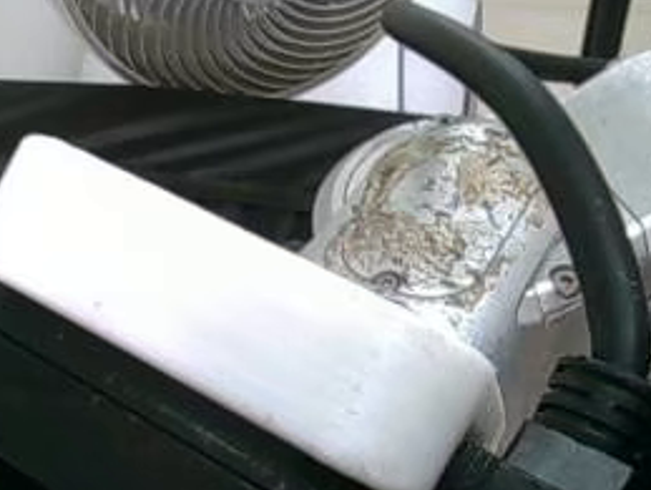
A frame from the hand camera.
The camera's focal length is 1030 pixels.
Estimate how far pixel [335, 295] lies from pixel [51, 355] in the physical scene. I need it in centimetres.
about 2.2 cm
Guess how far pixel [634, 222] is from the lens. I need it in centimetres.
about 17.9 cm
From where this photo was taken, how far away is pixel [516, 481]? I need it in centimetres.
about 7.7 cm
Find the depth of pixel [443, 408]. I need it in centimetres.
about 7.1 cm
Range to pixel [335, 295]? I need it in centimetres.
about 7.1 cm
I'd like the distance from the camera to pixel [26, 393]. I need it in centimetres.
about 7.4 cm
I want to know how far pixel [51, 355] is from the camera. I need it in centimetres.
about 7.4 cm
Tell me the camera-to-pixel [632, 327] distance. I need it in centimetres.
about 9.5 cm
